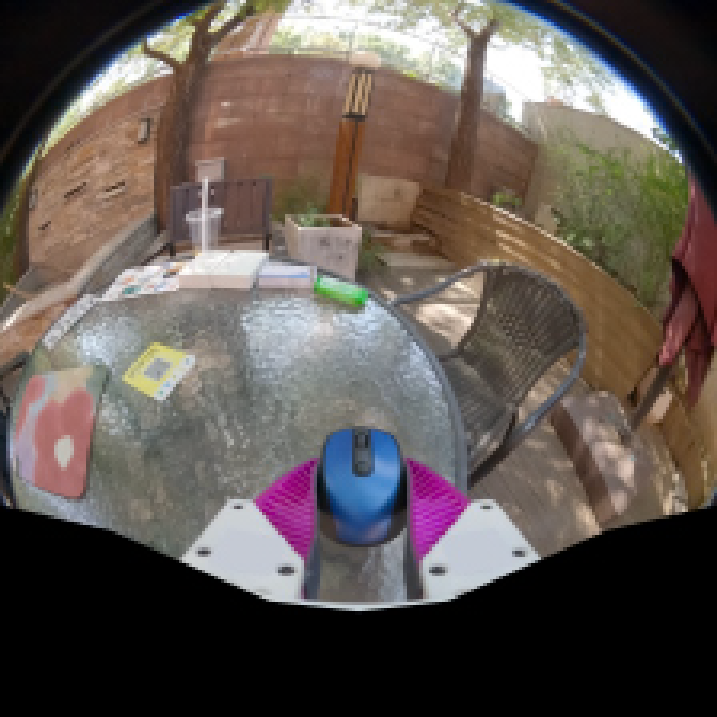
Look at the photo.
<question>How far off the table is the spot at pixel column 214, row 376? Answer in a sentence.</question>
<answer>Its height is 0.0 cm.</answer>
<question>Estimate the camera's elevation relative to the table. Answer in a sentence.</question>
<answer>The camera is at 24.0 cm.</answer>
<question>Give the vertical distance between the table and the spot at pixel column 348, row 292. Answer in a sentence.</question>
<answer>Its height is 1.5 cm.</answer>
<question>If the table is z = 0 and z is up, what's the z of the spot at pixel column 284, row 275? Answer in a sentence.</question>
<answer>It's 1.8 cm up.</answer>
